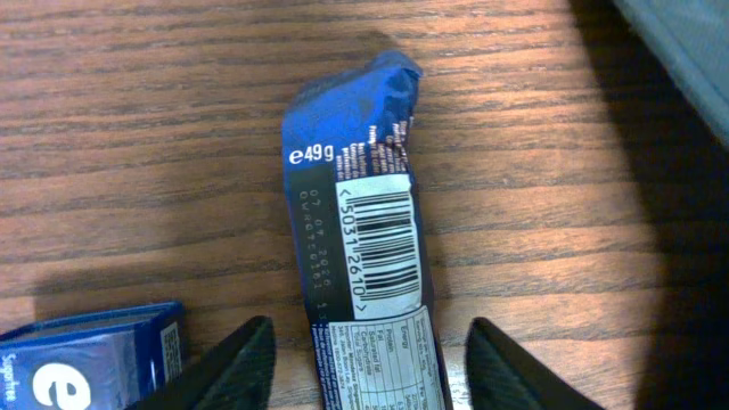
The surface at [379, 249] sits 7.9 cm from the camera.
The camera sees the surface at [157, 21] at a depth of 10.1 cm.
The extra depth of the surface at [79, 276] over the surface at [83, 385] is 2.1 cm.
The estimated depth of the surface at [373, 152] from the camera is 8.1 cm.
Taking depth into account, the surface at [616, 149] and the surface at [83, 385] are 15.4 cm apart.
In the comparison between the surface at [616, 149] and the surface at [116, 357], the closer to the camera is the surface at [116, 357].
